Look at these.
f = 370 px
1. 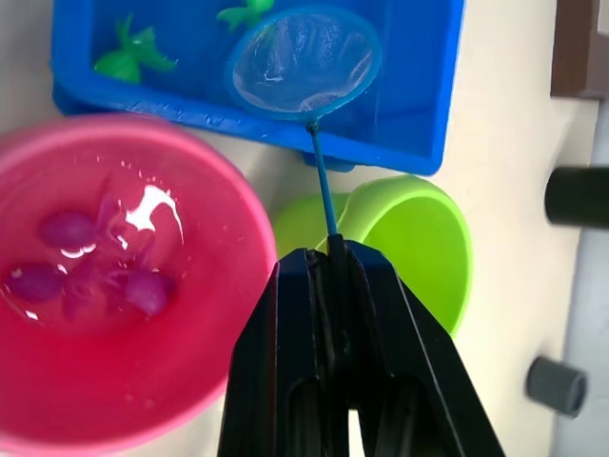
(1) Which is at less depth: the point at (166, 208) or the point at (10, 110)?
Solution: The point at (10, 110).
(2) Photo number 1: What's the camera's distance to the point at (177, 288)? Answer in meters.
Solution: About 0.185 m.
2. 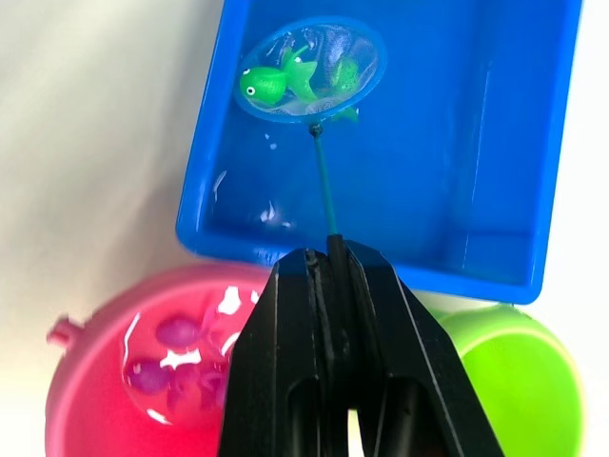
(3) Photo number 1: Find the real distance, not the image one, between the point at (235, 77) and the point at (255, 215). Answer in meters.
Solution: About 0.064 m.
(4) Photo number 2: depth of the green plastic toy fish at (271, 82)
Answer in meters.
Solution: About 0.179 m.
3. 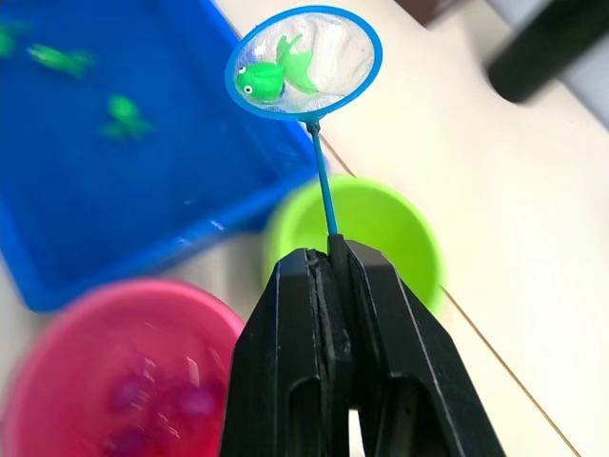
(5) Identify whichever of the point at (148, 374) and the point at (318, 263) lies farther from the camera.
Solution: The point at (148, 374).
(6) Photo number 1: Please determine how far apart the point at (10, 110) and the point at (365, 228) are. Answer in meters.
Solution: About 0.150 m.
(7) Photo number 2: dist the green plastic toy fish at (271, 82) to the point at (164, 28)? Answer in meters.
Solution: About 0.073 m.
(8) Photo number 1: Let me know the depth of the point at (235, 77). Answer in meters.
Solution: About 0.165 m.
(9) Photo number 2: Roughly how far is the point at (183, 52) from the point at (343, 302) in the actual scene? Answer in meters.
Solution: About 0.184 m.
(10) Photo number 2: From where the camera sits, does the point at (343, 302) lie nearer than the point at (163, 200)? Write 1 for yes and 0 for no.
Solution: 1
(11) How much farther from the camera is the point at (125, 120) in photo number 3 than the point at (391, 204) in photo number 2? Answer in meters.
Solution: 0.061 m.
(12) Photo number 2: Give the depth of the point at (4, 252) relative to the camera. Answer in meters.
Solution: About 0.180 m.
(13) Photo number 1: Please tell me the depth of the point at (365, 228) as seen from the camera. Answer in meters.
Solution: About 0.171 m.
